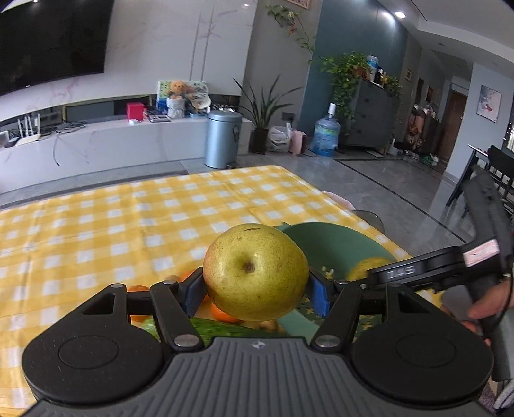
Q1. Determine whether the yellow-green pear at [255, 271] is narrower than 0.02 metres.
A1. Nope

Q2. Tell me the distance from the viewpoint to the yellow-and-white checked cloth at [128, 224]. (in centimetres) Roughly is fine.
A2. Looks like 39 centimetres.

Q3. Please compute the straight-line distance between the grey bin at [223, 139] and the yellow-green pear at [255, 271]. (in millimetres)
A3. It comes to 1587 millimetres.

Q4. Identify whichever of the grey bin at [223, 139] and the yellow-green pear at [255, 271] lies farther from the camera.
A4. The grey bin, I'd say.

